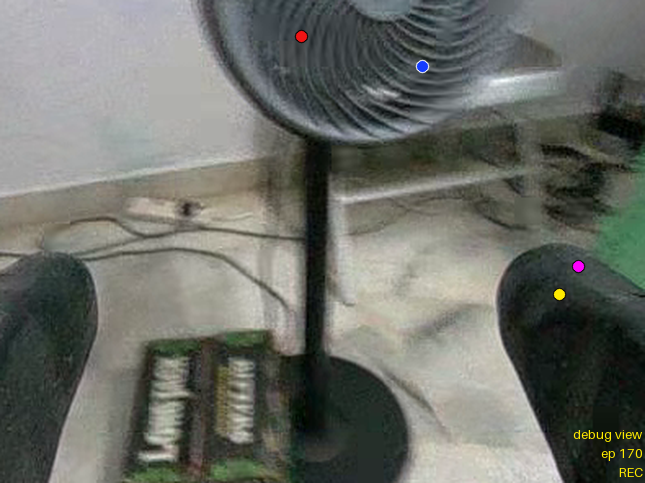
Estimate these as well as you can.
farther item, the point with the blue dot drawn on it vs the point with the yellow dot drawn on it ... the point with the blue dot drawn on it
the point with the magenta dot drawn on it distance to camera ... 9.5 centimetres
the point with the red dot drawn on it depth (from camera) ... 50.3 centimetres
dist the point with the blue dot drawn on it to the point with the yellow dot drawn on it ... 47.8 centimetres
